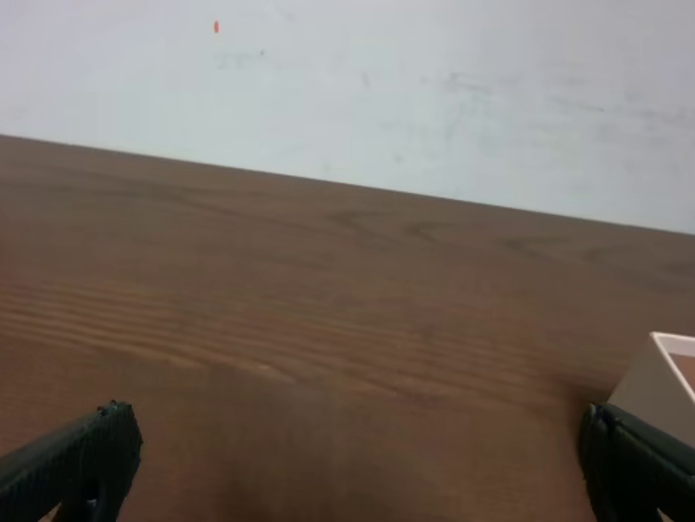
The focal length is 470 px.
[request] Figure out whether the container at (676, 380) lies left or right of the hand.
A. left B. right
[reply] B
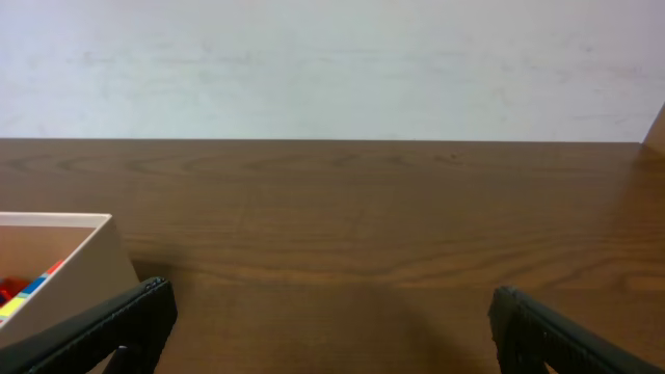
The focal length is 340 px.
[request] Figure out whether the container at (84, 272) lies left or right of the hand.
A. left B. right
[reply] A
